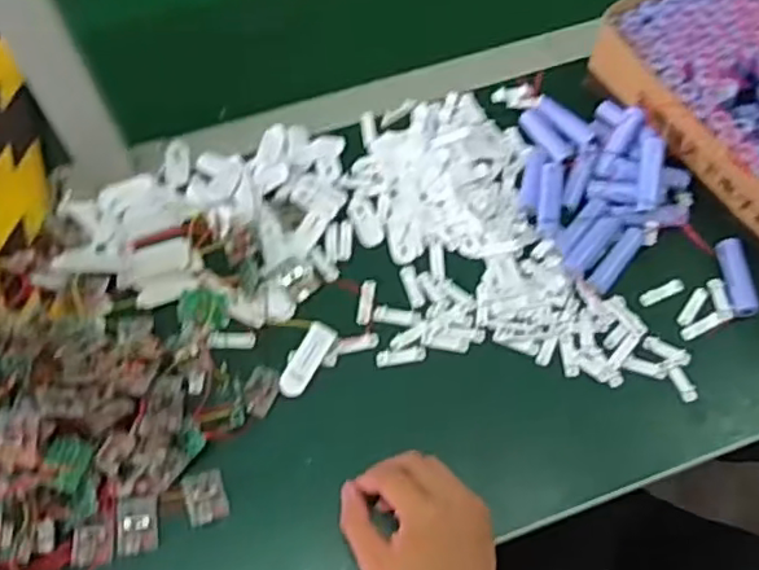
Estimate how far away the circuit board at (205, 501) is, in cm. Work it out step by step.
Endpoints: (198, 472), (212, 523)
True size ≈ 3.8 cm
Size in pixels = sqrt((212 - 198)^2 + (523 - 472)^2) = 53 px
Focal length ≈ 760 px
Depth = focal length * true size / size in pixels = 760 * 3.8 / 53 = 54.5 cm
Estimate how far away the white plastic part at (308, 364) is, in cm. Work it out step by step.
Endpoints: (326, 325), (283, 396)
True size ≈ 6.5 cm
Size in pixels = sqrt((326 - 283)^2 + (396 - 325)^2) = 83 px
Depth = focal length * true size / size in pixels = 760 * 6.5 / 83 = 59.5 cm
